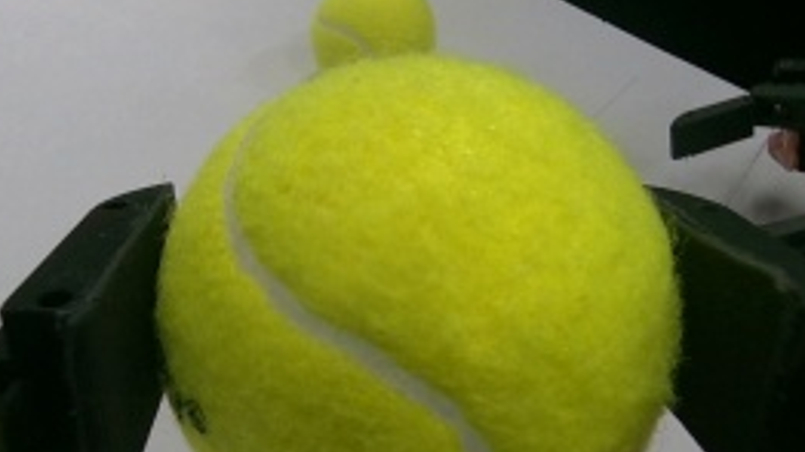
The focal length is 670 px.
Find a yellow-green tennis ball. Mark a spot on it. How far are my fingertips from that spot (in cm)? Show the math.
Where the fingertips would meet: pixel (388, 260), depth ≈ 10.8 cm
Yellow-green tennis ball: pixel (376, 19), depth ≈ 33.2 cm
Ahead = object depth − fingertip depth = 33.2 − 10.8 = 22.4 cm
Right of the fingertips ≈ 0.4 cm
Down from the fingertips ≈ -13.0 cm
Distance = √(ahead² + right² + down²) = √(22.4² + 0.4² + (-13.0)²) = 25.9 cm
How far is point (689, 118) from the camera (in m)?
0.34
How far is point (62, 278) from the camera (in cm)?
7.6
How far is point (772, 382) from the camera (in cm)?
7.5
